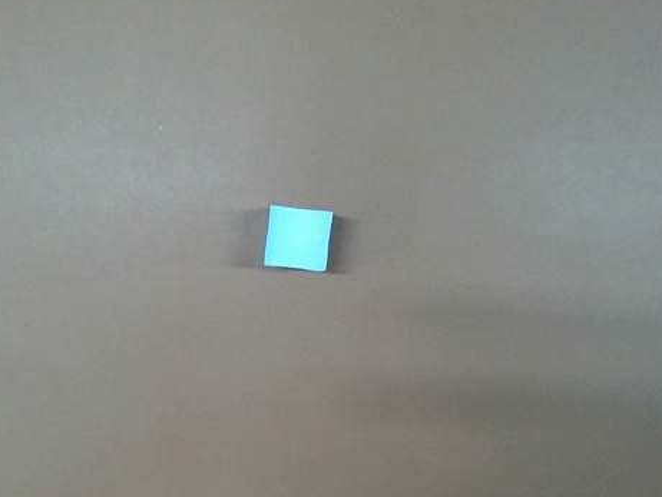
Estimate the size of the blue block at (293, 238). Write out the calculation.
Real span ≈ 6.2 cm
Edge pixels: (266, 235), (329, 242)
Span in pixels = √((329 - 266)² + (242 - 235)²) = 63 px
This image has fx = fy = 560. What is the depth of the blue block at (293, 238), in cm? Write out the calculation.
Distance from the camera = focal length · real span / span in pixels = 560 · 6.2 / 63 = 55.1 cm
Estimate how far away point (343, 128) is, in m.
0.572
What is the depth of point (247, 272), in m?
0.603
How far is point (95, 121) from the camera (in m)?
0.589
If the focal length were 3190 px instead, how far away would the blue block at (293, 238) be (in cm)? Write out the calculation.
Distance from the camera = focal length · real span / span in pixels = 3190 · 6.2 / 63 = 313.9 cm
